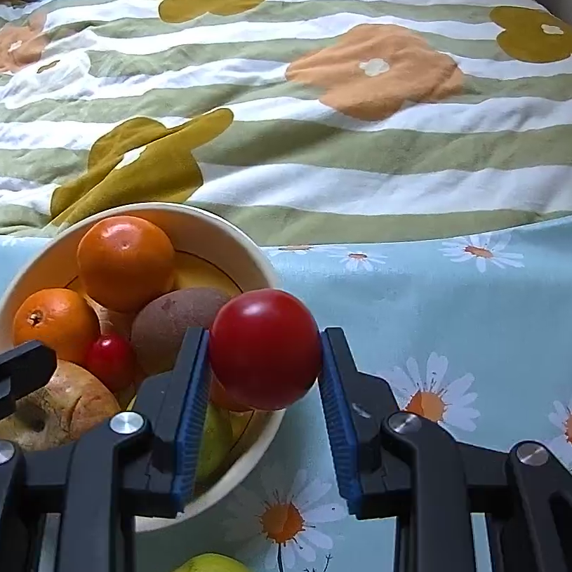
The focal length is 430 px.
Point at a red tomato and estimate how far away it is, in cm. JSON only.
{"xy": [265, 347], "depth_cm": 10.5}
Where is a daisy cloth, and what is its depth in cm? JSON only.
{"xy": [542, 331], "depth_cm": 21.7}
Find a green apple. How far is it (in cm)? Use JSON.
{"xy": [218, 429], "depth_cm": 18.1}
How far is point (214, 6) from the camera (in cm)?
84.9
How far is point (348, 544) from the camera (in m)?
0.174
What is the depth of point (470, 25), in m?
0.710
